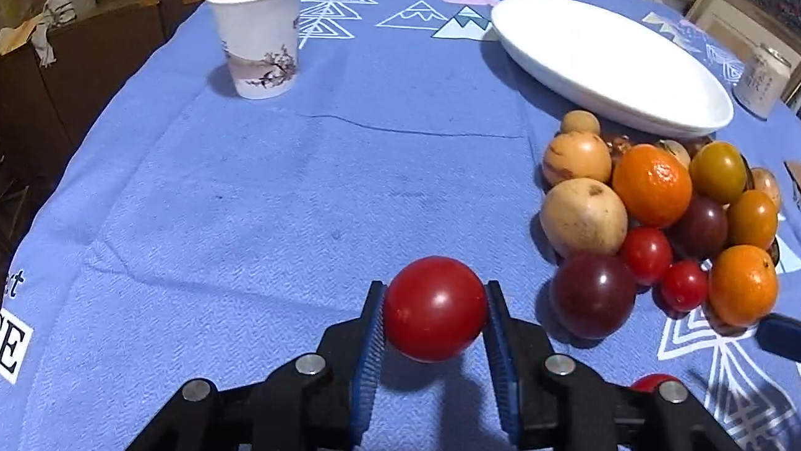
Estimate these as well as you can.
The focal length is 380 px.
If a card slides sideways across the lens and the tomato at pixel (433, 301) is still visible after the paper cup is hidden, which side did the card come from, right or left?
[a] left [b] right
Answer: a
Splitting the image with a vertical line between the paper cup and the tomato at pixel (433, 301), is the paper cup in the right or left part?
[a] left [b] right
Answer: a
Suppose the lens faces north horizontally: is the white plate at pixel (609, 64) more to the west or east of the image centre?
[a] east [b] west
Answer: a
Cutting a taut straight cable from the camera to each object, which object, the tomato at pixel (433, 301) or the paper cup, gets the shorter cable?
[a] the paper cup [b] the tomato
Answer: b
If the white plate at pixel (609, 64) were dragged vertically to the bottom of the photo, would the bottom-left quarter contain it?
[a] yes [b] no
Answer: b
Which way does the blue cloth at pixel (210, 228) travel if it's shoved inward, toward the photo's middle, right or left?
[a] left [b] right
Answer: b
